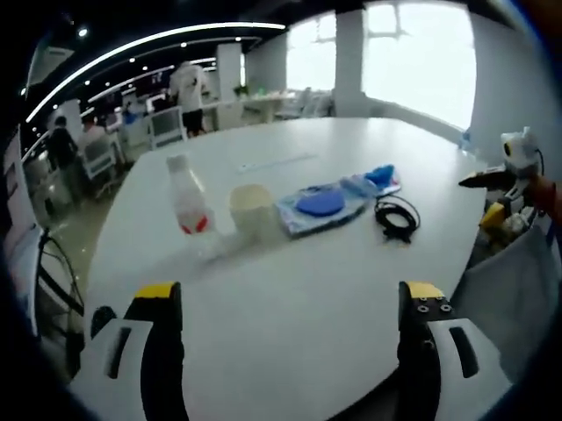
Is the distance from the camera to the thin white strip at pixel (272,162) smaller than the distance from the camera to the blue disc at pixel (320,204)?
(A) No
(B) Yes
A

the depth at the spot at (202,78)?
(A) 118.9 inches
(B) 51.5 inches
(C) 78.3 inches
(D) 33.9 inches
C

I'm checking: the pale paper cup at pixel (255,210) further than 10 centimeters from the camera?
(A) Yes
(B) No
A

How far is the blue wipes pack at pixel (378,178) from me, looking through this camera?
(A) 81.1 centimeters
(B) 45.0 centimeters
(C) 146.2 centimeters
B

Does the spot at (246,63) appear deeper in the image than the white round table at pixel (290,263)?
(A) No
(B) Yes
B

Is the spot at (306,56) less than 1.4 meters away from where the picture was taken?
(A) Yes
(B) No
B

